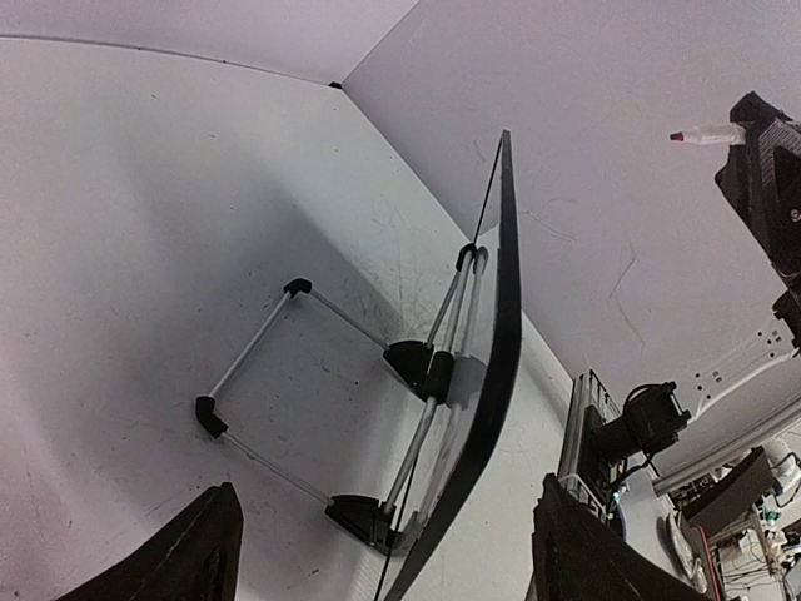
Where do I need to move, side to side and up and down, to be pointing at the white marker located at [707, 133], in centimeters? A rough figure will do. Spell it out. Thirteen centimetres to the right and nine centimetres up.
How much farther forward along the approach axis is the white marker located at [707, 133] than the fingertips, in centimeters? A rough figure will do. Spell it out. Nine centimetres.
